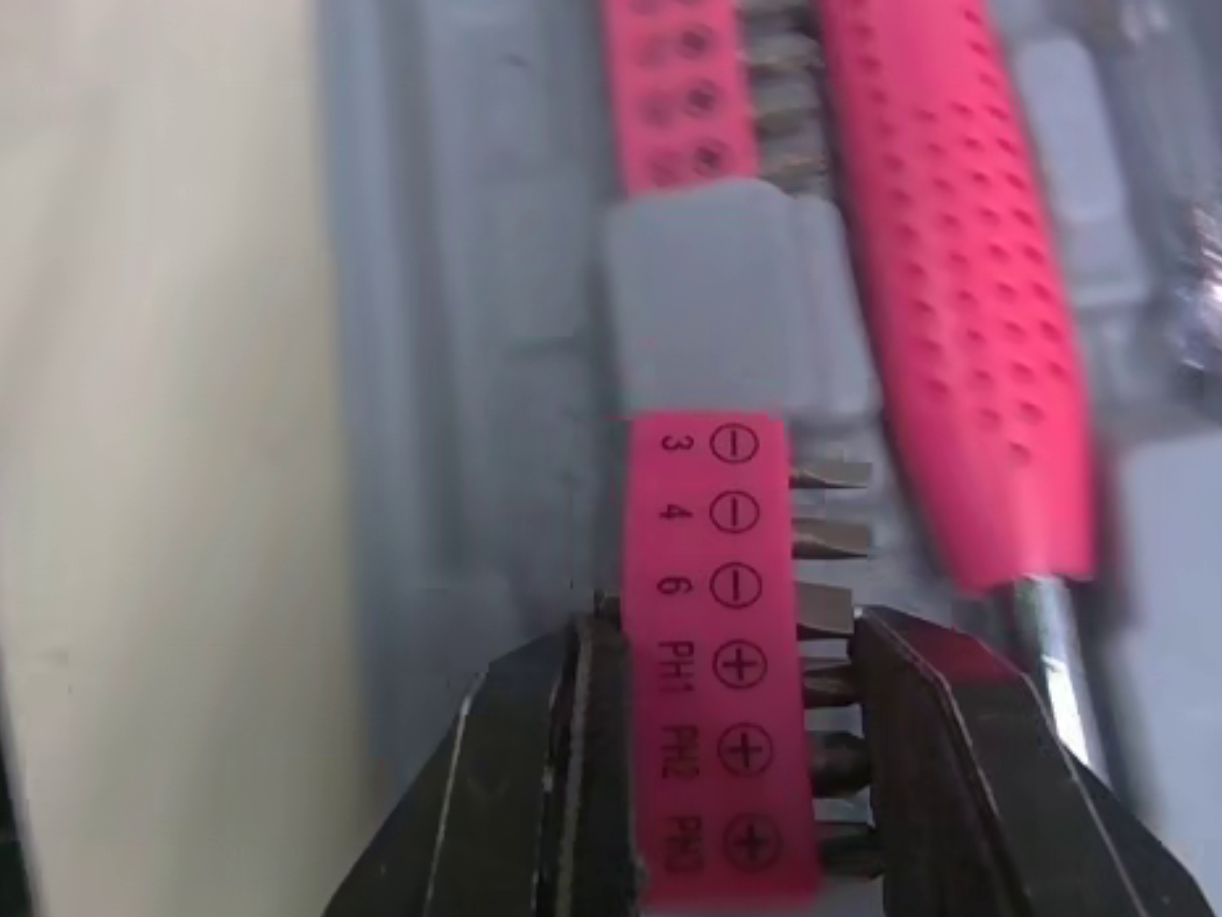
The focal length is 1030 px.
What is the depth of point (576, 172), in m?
0.124
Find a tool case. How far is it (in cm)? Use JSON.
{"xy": [532, 303], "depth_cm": 12.2}
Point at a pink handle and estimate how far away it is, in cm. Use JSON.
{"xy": [981, 369], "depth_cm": 10.7}
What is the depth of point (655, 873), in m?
0.088
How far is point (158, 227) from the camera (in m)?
0.134
